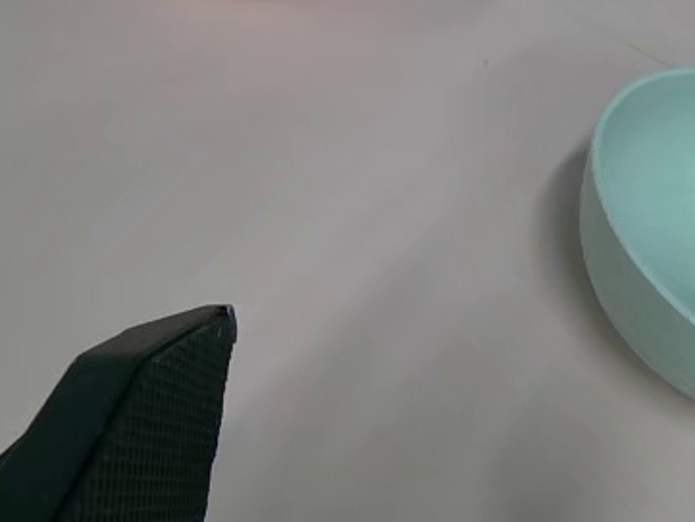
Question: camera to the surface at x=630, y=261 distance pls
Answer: It's about 206 millimeters away.

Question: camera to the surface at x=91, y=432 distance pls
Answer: It's about 69 millimeters away.

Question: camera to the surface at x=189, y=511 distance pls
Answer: It's about 88 millimeters away.

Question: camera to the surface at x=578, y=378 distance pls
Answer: It's about 239 millimeters away.

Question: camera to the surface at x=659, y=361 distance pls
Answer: It's about 218 millimeters away.

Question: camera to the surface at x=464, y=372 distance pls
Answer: It's about 235 millimeters away.

